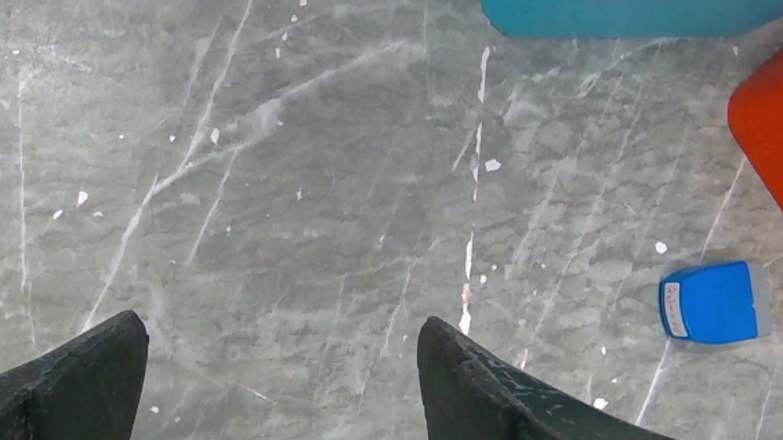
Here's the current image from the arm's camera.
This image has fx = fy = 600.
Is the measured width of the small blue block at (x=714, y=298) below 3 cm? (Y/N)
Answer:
N
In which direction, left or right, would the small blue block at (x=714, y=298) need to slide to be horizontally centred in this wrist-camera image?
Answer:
left
